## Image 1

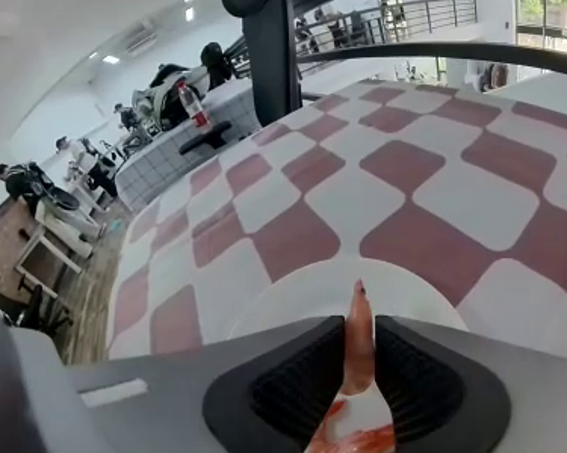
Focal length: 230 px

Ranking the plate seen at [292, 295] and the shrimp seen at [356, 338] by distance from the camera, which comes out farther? The plate.
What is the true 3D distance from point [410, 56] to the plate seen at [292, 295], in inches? 20.6 inches.
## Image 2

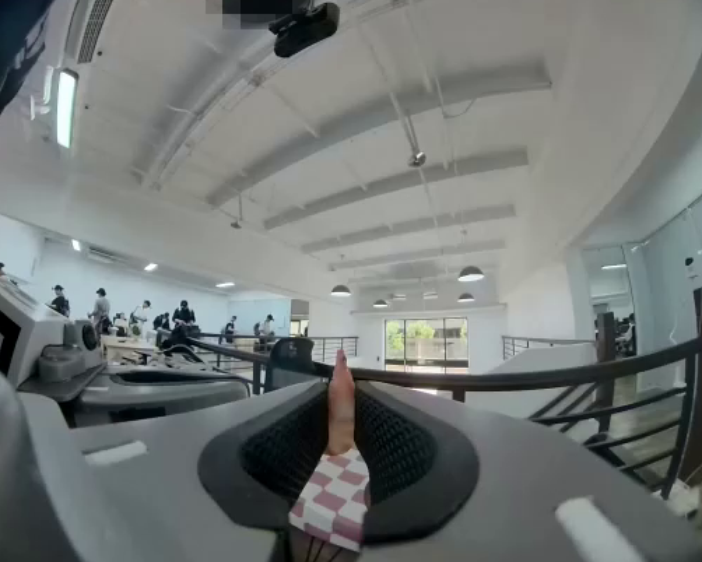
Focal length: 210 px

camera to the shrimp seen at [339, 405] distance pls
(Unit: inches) 3.8 inches.
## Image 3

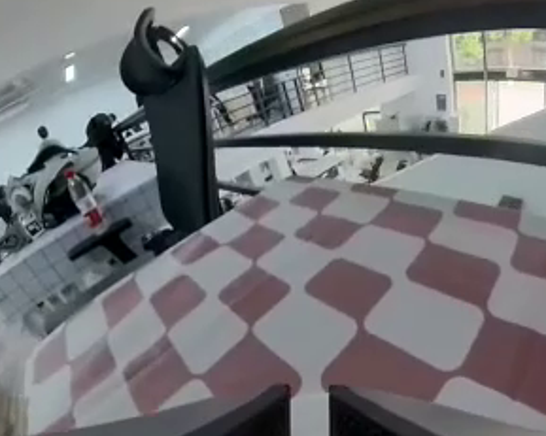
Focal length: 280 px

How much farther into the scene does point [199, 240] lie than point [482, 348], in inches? 12.0 inches.
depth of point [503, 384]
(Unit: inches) 5.5 inches.
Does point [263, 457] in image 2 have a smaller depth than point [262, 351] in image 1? Yes.
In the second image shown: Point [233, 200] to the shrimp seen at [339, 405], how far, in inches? 173.2 inches.
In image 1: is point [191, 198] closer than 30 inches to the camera Yes.
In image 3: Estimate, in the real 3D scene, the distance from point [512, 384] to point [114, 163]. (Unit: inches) 100.4 inches.
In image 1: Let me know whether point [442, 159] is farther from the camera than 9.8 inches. No.
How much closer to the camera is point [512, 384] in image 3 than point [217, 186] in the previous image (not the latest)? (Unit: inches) 120.6 inches.
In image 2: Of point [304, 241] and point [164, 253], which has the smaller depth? Point [164, 253].
